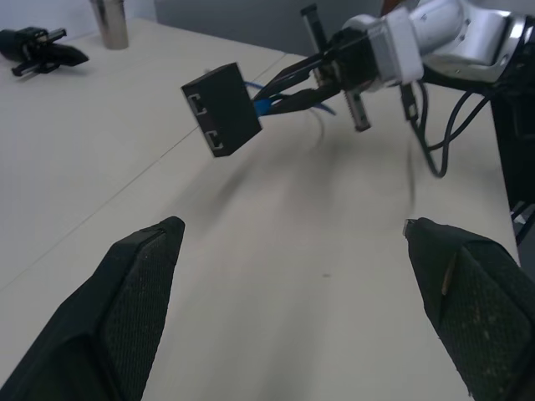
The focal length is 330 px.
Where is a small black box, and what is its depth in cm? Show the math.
Location: (218, 98)
Endpoints: (207, 73), (241, 145)
Apparent span = √((241 - 207)² + (145 - 73)²) = 80 px
Real span ≈ 6.5 cm
Depth = focal length × real span / apparent span = 330 × 6.5 / 80 = 26.8 cm
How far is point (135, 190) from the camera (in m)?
0.346
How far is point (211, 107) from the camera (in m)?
0.262
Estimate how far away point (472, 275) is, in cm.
6.8
